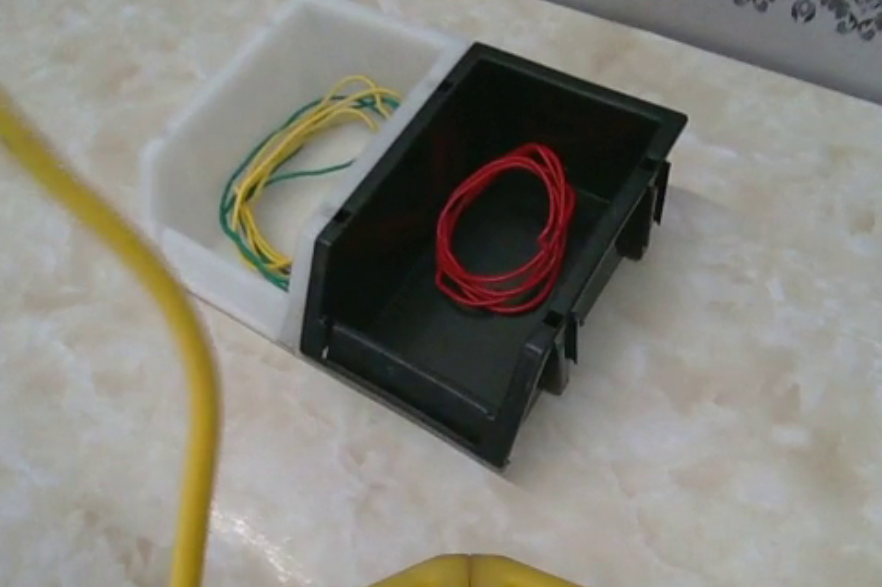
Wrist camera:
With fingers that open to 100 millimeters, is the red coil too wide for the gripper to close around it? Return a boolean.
false
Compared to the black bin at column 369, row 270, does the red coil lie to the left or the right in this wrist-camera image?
right
